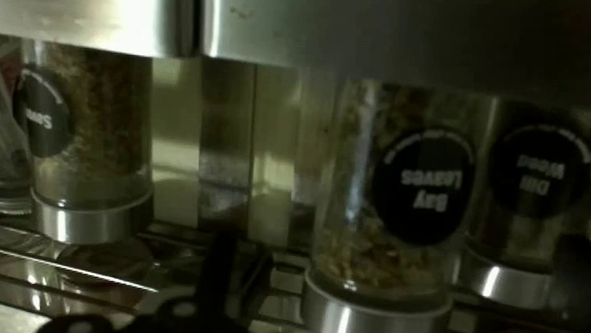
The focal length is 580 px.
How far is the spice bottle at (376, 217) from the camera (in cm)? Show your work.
Actual span ≈ 3.8 cm
Edges: (319, 207), (457, 231)
Apparent span = sqrt((457 - 319)^2 + (231 - 207)^2) = 140 px
Depth = focal length * actual span / apparent span = 580 * 3.8 / 140 = 15.7 cm
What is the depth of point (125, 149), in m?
0.197
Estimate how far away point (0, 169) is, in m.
0.238
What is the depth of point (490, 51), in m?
0.130
